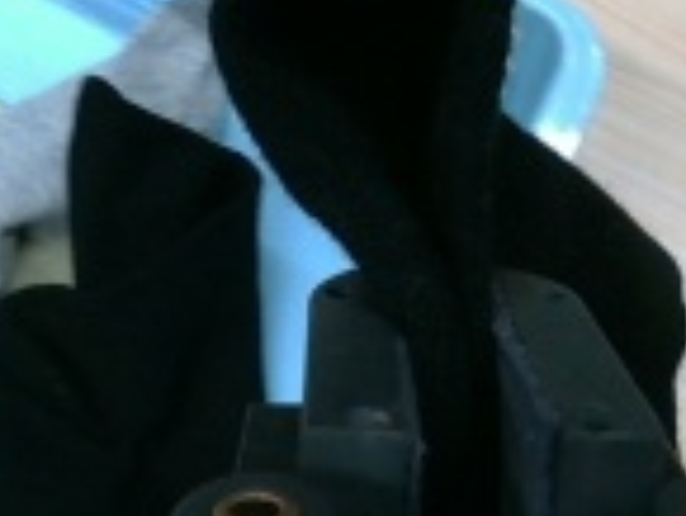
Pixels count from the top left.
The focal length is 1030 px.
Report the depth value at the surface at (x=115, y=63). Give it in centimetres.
Approximately 30.8 centimetres

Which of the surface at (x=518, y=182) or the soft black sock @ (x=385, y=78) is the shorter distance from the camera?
The soft black sock @ (x=385, y=78)

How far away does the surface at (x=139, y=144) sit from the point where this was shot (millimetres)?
Approximately 265 millimetres

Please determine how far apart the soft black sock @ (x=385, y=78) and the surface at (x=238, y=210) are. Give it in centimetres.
Approximately 17.3 centimetres

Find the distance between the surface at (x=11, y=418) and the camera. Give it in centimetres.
Approximately 27.7 centimetres

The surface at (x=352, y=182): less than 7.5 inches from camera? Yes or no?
Yes

